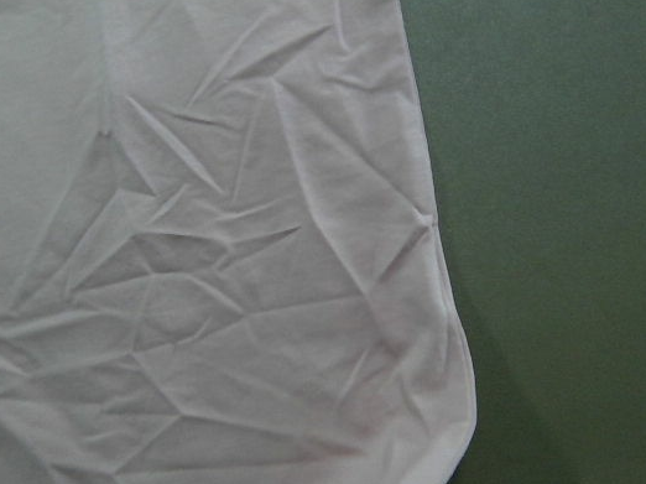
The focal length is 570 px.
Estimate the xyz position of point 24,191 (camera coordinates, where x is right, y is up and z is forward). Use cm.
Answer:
(-11.0, 1.9, 21.1)

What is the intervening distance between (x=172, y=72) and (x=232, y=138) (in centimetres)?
3.4

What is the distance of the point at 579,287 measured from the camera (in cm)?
18.5

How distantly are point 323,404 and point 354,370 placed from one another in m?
0.01

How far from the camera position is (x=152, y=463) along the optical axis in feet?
0.63

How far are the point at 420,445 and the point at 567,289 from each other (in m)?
0.07

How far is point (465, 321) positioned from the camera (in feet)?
0.62

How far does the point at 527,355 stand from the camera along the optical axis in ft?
0.60

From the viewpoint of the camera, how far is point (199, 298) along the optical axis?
19.8cm

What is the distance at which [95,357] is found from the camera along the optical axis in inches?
7.82

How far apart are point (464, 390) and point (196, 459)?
92 millimetres

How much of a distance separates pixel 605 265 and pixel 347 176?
0.09m

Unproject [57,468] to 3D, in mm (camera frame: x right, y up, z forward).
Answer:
(-91, -78, 194)

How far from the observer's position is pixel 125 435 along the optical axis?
19.4cm

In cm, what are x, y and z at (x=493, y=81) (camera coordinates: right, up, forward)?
(5.9, 5.5, 19.9)

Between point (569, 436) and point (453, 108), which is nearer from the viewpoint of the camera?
point (569, 436)

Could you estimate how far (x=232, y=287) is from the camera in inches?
7.77

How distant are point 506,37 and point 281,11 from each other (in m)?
0.08

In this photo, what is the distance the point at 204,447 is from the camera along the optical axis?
0.625 feet

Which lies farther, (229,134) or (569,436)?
(229,134)
